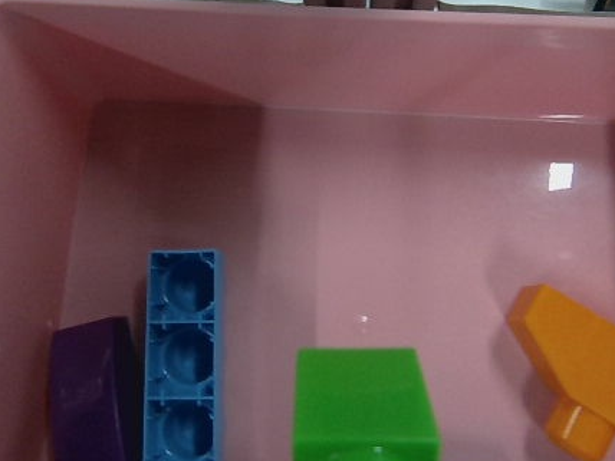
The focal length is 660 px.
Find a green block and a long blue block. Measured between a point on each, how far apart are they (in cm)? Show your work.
Green block: pixel (365, 415), depth ≈ 14.2 cm
Long blue block: pixel (183, 391), depth ≈ 29.8 cm
Gap in the image plane ≈ 8.3 cm
Depth gap = 29.8 − 14.2 = 15.6 cm
Straight-line distance = √(gap in the image plane² + depth gap²) = √(8.3² + 15.6²) = 17.7 cm
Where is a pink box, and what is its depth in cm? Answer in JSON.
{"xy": [2, 303], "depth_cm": 28.5}
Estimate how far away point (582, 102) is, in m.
0.33
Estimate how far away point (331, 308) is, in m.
0.33
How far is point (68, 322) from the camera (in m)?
0.34
